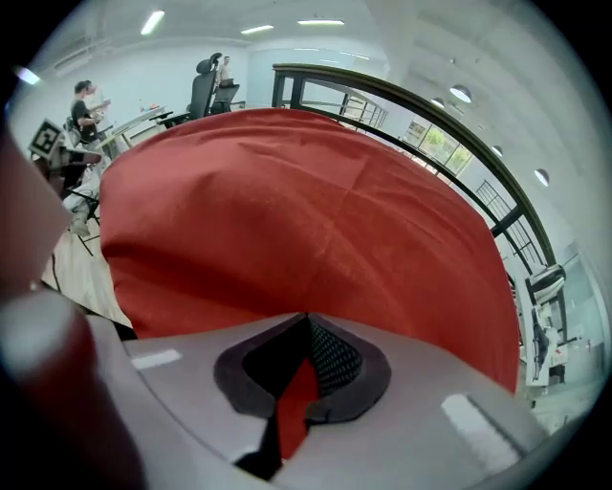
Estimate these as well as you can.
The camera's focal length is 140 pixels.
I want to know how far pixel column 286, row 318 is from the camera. Roughly 10.3cm.
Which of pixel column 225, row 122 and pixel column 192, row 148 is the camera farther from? Looks like pixel column 225, row 122.
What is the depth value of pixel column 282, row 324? It's 9.5cm away.
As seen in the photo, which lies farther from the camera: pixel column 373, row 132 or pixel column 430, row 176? Pixel column 373, row 132 lies farther out.
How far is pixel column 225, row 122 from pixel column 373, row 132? Straight line: 65.9cm.
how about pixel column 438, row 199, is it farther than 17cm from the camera Yes
